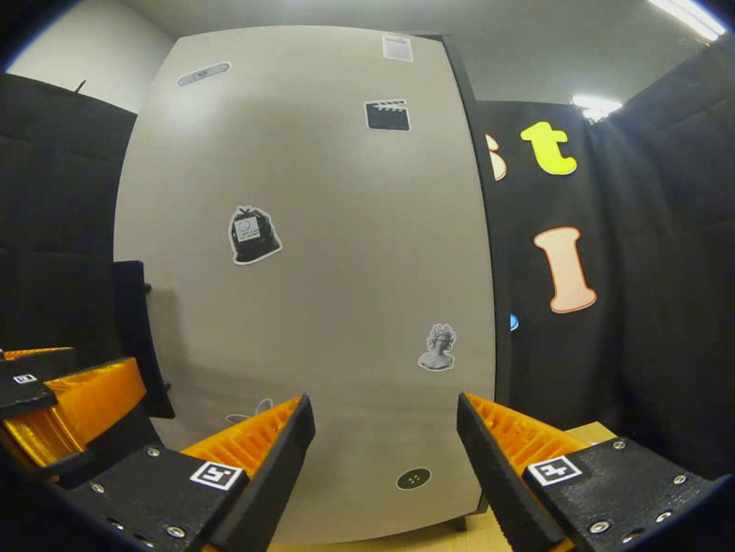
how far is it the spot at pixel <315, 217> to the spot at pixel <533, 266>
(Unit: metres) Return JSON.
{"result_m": 0.801}
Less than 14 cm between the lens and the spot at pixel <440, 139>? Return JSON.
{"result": false}
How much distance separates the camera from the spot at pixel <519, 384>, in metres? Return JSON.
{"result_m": 0.741}
